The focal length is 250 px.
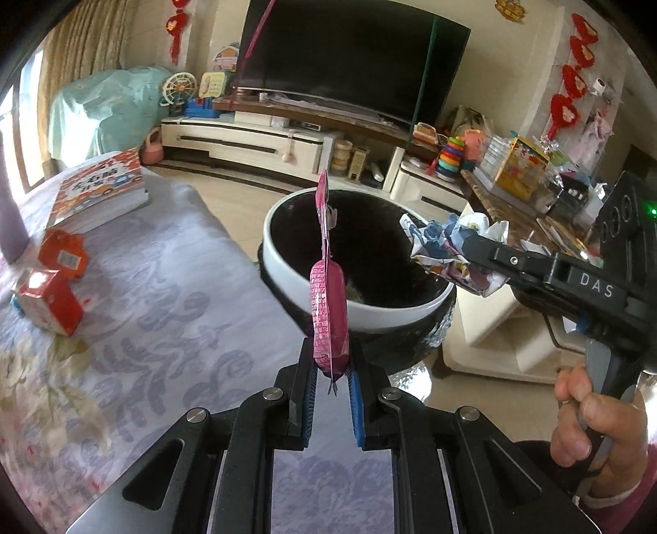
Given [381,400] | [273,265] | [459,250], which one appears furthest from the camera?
[273,265]

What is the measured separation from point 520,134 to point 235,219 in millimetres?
1717

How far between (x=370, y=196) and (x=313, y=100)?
1.143 meters

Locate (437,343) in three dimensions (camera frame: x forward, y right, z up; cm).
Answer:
(19.5, 8.7, -5.0)

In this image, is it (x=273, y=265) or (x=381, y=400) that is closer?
(x=381, y=400)

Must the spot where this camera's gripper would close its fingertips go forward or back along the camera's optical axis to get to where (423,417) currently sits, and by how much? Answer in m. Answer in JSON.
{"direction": "back", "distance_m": 0.069}

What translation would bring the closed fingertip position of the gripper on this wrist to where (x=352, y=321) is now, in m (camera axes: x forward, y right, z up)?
(0.047, 0.014, 0.008)

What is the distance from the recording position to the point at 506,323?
0.748m

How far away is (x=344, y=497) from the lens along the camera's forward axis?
0.347 ft

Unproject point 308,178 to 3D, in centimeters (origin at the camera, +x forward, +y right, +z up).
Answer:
(120.2, -11.8, 52.6)

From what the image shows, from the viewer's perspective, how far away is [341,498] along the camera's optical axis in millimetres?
105

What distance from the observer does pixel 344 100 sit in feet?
3.425

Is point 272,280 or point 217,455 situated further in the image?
point 272,280

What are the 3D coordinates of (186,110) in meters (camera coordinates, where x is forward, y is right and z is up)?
(1.083, -0.886, 1.052)

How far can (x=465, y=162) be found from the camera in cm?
102.4

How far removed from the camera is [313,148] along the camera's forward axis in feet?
3.563

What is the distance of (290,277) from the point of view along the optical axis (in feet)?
0.596

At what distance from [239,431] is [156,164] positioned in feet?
5.804

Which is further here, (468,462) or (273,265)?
(273,265)

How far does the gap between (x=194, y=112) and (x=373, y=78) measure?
3.371 feet

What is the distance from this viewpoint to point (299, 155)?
112.2 centimetres

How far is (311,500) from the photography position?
10.2cm

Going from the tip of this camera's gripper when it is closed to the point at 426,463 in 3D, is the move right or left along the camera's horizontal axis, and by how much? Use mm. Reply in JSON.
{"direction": "right", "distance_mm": 23}

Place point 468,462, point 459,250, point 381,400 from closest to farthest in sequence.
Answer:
1. point 468,462
2. point 381,400
3. point 459,250

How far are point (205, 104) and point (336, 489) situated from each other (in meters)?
1.658

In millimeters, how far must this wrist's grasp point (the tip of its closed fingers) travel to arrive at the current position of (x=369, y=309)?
49

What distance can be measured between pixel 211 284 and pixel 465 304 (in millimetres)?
772
